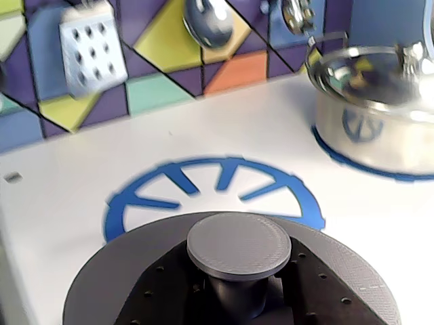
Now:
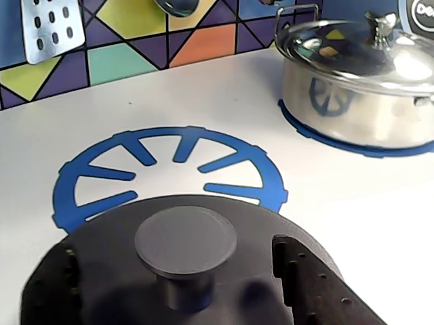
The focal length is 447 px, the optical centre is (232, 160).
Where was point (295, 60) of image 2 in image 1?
[327, 93]
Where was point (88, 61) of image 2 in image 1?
[128, 93]
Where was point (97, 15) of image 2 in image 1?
[134, 47]
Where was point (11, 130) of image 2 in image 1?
[58, 160]
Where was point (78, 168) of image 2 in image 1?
[124, 197]
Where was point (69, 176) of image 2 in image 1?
[117, 206]
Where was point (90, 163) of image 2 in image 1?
[135, 192]
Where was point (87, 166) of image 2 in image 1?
[133, 196]
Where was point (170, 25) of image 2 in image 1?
[205, 55]
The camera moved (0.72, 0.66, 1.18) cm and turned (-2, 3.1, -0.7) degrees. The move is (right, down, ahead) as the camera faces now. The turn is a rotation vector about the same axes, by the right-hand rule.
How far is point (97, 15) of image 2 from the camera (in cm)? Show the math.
Same point in image 1: (134, 47)
Lens distortion: too large to triangulate
Depth ~ 27.8 cm
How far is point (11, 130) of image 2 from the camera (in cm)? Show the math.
Same point in image 1: (58, 160)
Lens distortion: too large to triangulate
Depth ~ 24.4 cm
